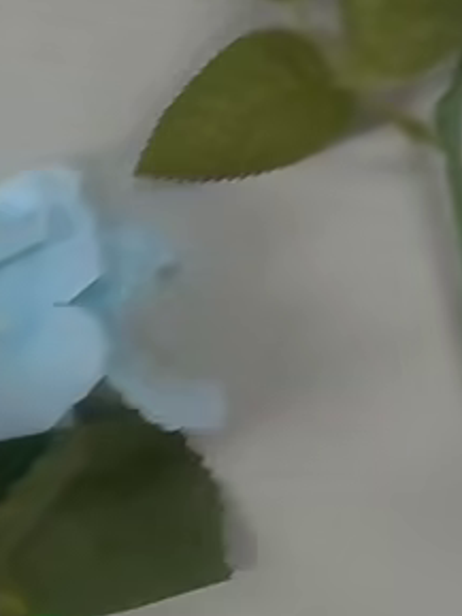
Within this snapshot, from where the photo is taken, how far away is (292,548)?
24.5 cm

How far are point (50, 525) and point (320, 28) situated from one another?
0.519 ft

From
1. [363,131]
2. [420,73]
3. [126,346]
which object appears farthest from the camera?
[126,346]

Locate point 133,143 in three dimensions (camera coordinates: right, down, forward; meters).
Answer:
(-0.025, -0.041, 0.213)

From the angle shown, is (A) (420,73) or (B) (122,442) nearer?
(A) (420,73)

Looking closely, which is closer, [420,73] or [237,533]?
[420,73]

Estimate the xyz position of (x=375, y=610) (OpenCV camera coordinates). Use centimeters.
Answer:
(4.4, 9.2, 24.9)

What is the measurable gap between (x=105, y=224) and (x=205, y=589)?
116mm

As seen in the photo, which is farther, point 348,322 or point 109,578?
point 109,578

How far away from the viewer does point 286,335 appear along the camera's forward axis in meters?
0.225

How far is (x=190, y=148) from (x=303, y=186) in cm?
3.6

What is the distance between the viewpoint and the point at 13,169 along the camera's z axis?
0.715 ft

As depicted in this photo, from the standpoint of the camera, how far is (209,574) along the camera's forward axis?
0.242 meters

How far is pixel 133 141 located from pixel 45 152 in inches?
0.90

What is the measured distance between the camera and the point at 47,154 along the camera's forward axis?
21.6cm

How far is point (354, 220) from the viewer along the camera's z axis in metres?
0.213

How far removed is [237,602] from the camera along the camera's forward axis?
253mm

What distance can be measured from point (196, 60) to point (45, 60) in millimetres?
37

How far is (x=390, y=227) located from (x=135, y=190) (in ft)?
0.214

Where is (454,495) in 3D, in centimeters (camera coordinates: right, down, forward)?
(6.3, 5.3, 23.4)

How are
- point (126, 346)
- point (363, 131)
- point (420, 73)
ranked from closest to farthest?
point (420, 73) < point (363, 131) < point (126, 346)

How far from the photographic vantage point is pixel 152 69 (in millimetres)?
207

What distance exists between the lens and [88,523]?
9.73 inches
